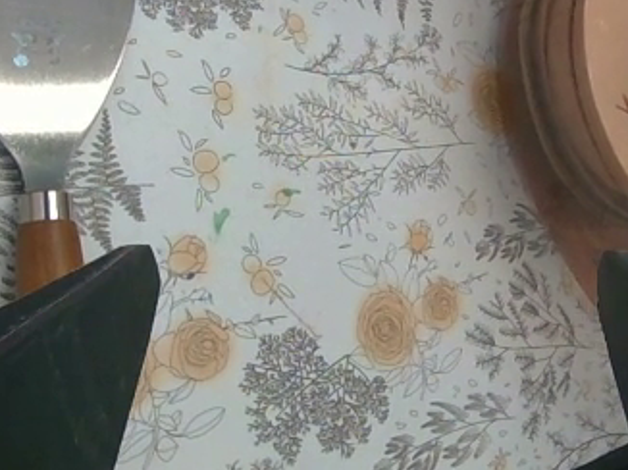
As the crow flies, the surface at (503, 424) to the surface at (128, 133) is 265 mm.
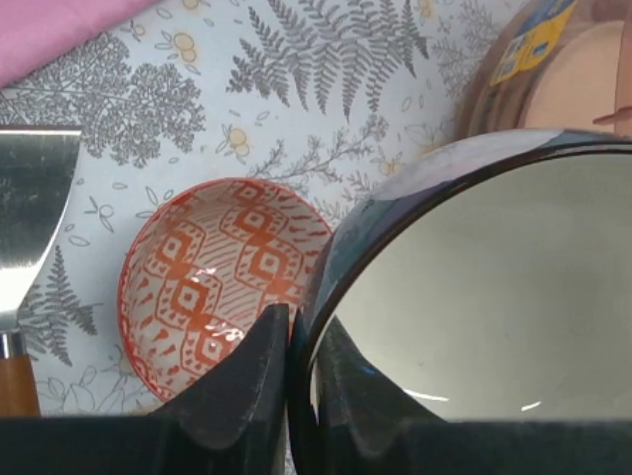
As the crow flies, the surface at (319, 73) to the surface at (391, 90) is 56 mm.
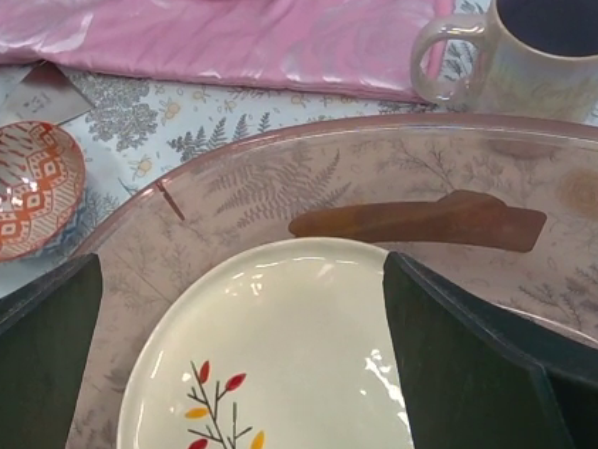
As the crow flies, the surface at (558, 162) to the surface at (117, 54) is 383 mm.
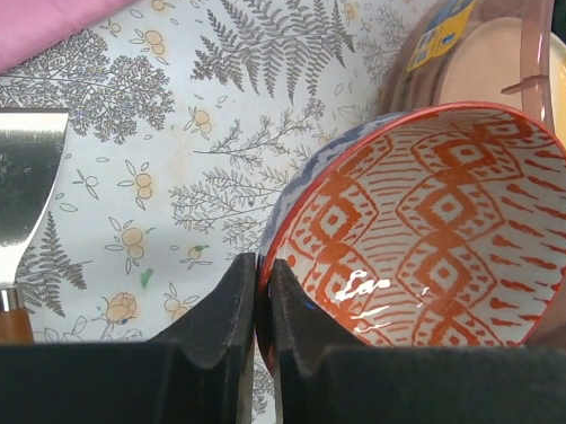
As the crow flies, the surface at (156, 59) to the surface at (542, 176) is 238 mm.
